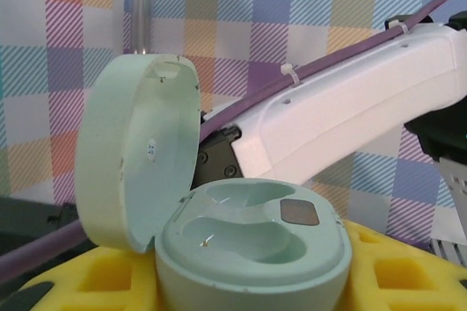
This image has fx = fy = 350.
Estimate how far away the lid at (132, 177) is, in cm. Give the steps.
Real size ≈ 3.8 cm
Edges: (121, 249), (151, 54)
Size in the image = √((151 − 121)² + (249 − 54)²) = 197 px
Depth = focal length × real size ÷ size in the image = 350 × 3.8 ÷ 197 = 6.8 cm
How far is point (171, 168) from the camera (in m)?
0.091
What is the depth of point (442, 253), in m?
0.673
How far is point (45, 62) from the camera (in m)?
0.657
